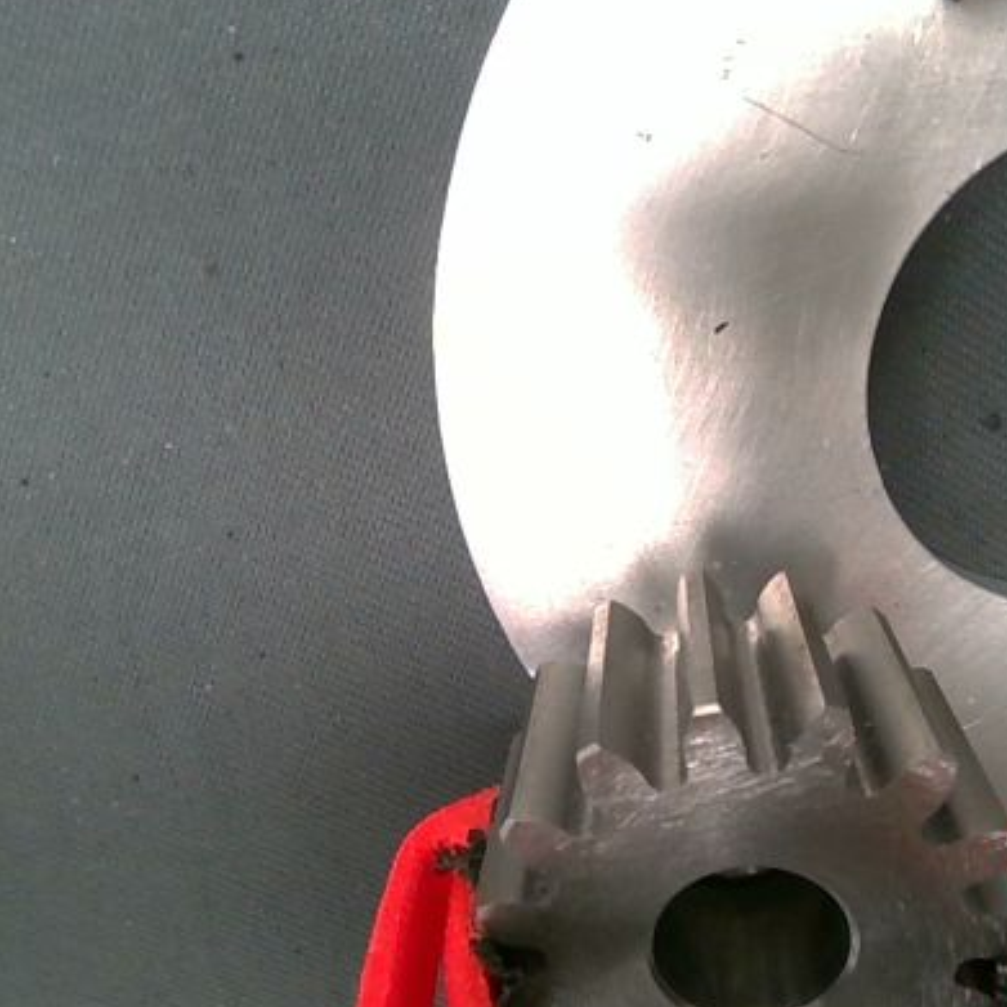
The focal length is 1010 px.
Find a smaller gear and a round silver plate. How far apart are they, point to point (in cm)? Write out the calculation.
Smaller gear: pixel (730, 941), depth ≈ 8.2 cm
Round silver plate: pixel (701, 145), depth ≈ 9.4 cm
Gap across the image ≈ 7.1 cm
Depth gap = 9.4 − 8.2 = 1.2 cm
Total distance = √(gap across the image² + depth gap²) = √(7.1² + 1.2²) = 7.2 cm
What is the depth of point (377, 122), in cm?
9.8
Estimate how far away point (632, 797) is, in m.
0.07
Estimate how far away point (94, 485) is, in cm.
11.1
